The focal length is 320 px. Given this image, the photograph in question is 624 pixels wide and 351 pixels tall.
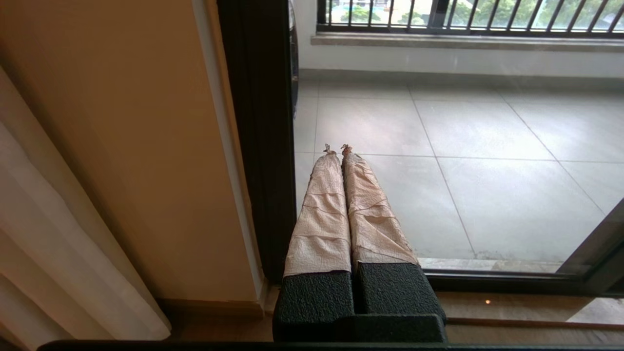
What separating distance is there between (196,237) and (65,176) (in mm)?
255

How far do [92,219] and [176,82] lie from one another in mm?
239

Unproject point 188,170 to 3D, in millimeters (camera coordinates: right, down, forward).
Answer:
(-198, -16, 504)

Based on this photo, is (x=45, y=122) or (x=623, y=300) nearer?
(x=45, y=122)

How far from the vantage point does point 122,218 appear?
0.540 meters

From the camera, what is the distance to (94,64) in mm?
374

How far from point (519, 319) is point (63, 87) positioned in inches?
46.89

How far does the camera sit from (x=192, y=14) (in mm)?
357

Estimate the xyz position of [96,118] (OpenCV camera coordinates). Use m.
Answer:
(-0.290, -0.083, 0.418)

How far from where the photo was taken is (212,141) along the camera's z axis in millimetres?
475

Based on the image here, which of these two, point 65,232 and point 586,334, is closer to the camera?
point 65,232

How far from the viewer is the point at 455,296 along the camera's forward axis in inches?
38.38

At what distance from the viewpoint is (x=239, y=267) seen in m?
0.709

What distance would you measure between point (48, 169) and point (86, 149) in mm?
74

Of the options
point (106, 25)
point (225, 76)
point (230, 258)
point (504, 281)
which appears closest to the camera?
point (106, 25)

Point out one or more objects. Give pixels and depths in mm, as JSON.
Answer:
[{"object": "pale curtain", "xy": [59, 253], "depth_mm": 400}]

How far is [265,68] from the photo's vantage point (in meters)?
0.505

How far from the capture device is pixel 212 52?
1.417ft
